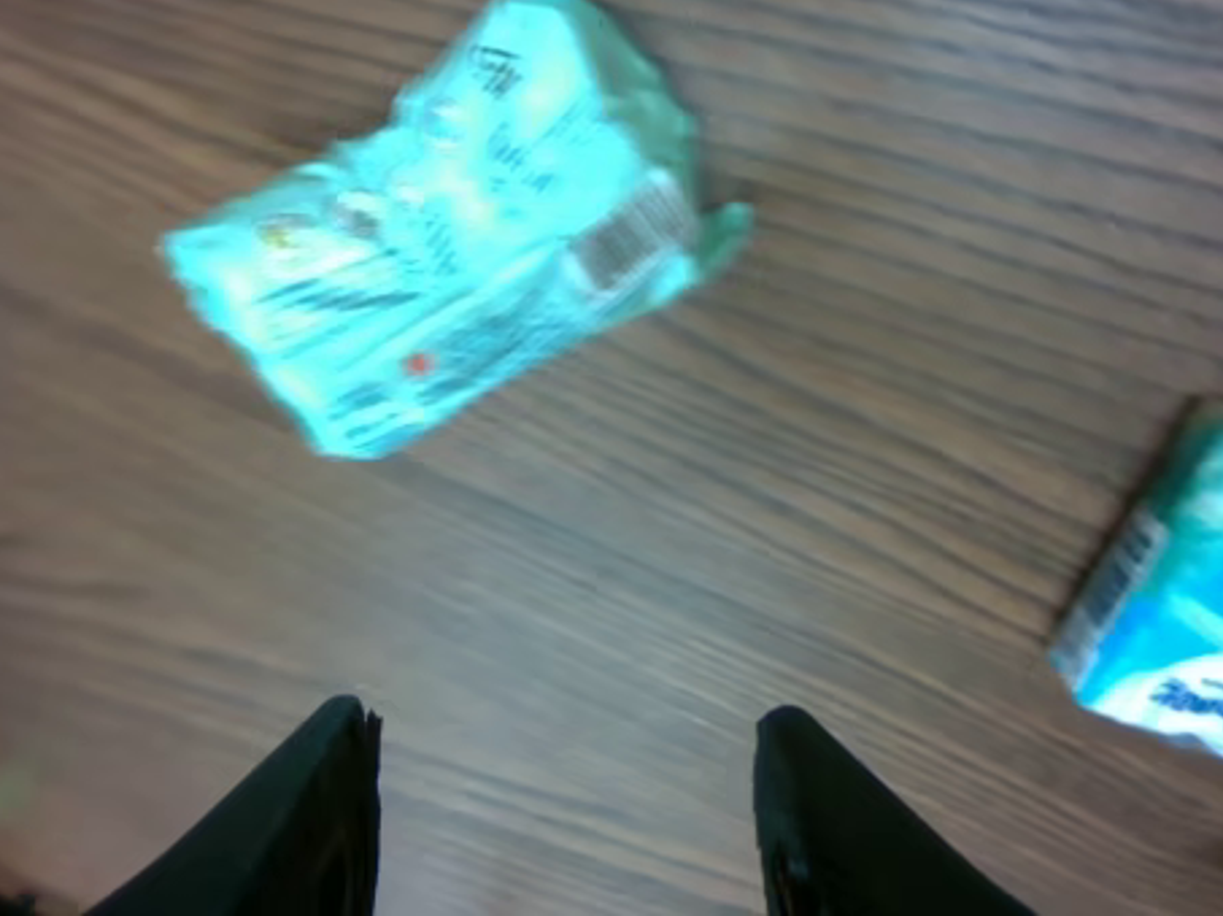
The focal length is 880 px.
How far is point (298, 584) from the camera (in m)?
0.280
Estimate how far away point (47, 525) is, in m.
0.298
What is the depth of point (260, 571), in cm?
28.2
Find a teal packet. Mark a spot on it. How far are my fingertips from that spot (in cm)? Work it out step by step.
Where the fingertips would meet: at (587, 747), depth: about 9.5 cm
Teal packet: at (492, 228), depth: about 17.8 cm
Forward = object depth - fingertip depth = 17.8 - 9.5 = 8.3 cm
Right of the fingertips: about -1.9 cm
Down from the fingertips: about -7.5 cm
Total distance = sqrt(forward^2 + right^2 + down^2) = sqrt(8.3^2 + (-1.9)^2 + (-7.5)^2) = 11.3 cm
